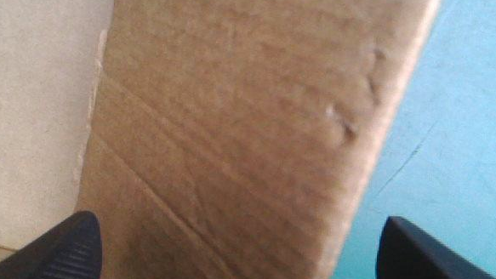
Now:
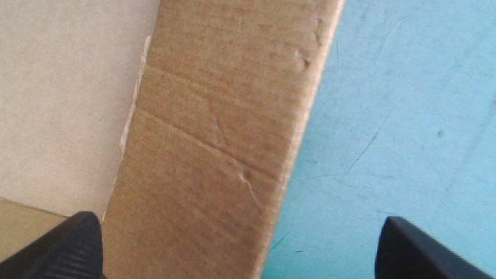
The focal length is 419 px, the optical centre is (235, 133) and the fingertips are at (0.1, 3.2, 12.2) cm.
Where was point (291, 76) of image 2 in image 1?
[318, 152]
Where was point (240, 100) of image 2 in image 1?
[230, 167]
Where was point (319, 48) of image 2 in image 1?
[376, 110]
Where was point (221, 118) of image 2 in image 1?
[202, 186]
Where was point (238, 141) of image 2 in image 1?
[227, 233]
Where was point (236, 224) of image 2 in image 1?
out of view
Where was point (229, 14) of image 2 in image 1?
[213, 15]
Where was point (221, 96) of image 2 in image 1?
[202, 151]
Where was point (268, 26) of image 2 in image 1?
[278, 50]
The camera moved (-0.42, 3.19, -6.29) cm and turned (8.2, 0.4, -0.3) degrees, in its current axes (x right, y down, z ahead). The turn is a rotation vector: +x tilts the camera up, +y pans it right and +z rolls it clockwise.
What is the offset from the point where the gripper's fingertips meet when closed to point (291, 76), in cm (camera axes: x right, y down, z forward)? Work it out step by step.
In image 1: (318, 152)
Lens distortion: small
Corrected for the turn = (318, 152) rotated by (-8.2, -0.4, 0.3) degrees = (316, 213)
Disparity in y = 213 − 76 = 137 px
Pixels from centre = 213 − 133 = 80 px
Depth = (focal length × move down − pixels from centre × move ahead) ÷ disparity = (419 × 3.19 − 80 × (-6.29)) ÷ 137 = (1336.61 − (-503.2)) ÷ 137 = 1839.81 ÷ 137 = 13.4 cm
Right of the camera = (x − centre x) × depth ÷ focal length = (291 − 235) × 13.4 ÷ 419 = 1.8 cm
Down from the camera = (y − centre y) × depth ÷ focal length = (76 − 133) × 13.4 ÷ 419 = -1.8 cm
From the fingertips = (right, down, depth) − fingertips = (1.8, -1.8, 13.4) − (0.1, 3.2, 12.2) = (1.7, -5.0, 1.2) cm
Would the fingertips close on that exact spot? no
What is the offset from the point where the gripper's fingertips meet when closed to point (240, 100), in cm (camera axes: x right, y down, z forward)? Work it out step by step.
In image 1: (230, 167)
Lens distortion: small
Corrected for the turn = (230, 167) rotated by (-8.2, -0.4, 0.3) degrees = (227, 228)
Disparity in y = 228 − 100 = 128 px
Pixels from centre = 228 − 133 = 95 px
Depth = (focal length × move down − pixels from centre × move ahead) ÷ disparity = (419 × 3.19 − 95 × (-6.29)) ÷ 128 = (1336.61 − (-597.55)) ÷ 128 = 1934.16 ÷ 128 = 15.1 cm
Right of the camera = (x − centre x) × depth ÷ focal length = (240 − 235) × 15.1 ÷ 419 = 0.2 cm
Down from the camera = (y − centre y) × depth ÷ focal length = (100 − 133) × 15.1 ÷ 419 = -1.2 cm
From the fingertips = (right, down, depth) − fingertips = (0.2, -1.2, 15.1) − (0.1, 3.2, 12.2) = (0.1, -4.4, 2.9) cm
Would the fingertips close on that exact spot? no
